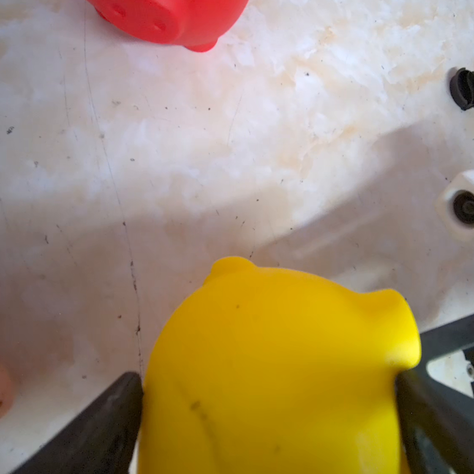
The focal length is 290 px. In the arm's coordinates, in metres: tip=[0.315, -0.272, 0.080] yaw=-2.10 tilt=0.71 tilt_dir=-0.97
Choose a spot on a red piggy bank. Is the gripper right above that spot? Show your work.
Red piggy bank: pixel (168, 10)
Spot straight below the gripper: (222, 340)
Error right in the image ≈ -0.037 m
Error up in the image ≈ 0.138 m
Image right, in the arm's axes = (cos(yaw), sin(yaw)) = (cos(-2.10), sin(-2.10)) = (-0.505, -0.863)
Image up, in the arm's axes = (-sin(yaw), cos(yaw)) = (0.863, -0.505)
Move = error right * image right + error up * image up = -0.037 * (-0.505, -0.863) + 0.138 * (0.863, -0.505) = (0.138, -0.038) m
Goal = tip + move = (0.315, -0.272) + (0.138, -0.038) = (0.453, -0.310) m
Distance to move = sqrt(0.138^2 + (-0.038)^2) = 0.143 m
Lined up (within 0.02 m)? 0.143 >= 0.02, so no
